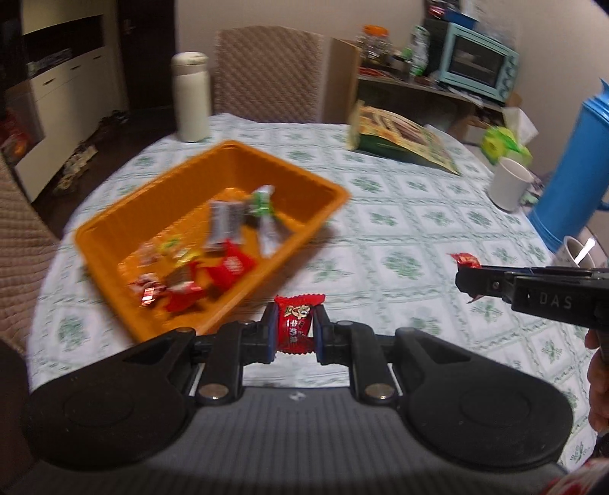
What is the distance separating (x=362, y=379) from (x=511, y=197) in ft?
1.812

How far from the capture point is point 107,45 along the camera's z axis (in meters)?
1.845

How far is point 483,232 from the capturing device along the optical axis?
404 mm

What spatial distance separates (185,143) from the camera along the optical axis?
530 mm

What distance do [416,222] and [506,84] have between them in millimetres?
1248

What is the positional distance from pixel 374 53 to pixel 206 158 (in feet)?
3.298

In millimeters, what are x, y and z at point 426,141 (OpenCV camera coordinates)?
(289, -221, 562)

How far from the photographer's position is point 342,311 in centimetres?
29.3

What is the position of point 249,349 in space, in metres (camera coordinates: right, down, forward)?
(-0.016, 0.038, 0.093)

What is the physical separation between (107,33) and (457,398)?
131.11 inches

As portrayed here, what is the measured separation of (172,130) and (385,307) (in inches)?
95.77

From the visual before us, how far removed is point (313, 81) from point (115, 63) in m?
2.491

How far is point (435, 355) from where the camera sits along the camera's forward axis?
0.253ft

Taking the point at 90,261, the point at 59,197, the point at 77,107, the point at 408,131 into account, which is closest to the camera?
the point at 90,261

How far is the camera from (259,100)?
108.3cm

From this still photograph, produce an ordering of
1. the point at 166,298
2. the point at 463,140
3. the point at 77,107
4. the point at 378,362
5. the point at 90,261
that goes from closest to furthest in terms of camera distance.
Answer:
the point at 378,362 < the point at 90,261 < the point at 166,298 < the point at 463,140 < the point at 77,107

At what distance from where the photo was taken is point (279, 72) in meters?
1.014

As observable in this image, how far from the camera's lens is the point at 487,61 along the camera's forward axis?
911 millimetres

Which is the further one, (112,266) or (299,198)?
(299,198)

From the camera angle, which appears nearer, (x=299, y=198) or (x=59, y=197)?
(x=299, y=198)

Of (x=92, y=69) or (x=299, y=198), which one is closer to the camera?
(x=299, y=198)

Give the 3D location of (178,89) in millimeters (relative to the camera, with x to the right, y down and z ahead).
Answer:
(-229, -292, 457)

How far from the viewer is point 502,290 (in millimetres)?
151
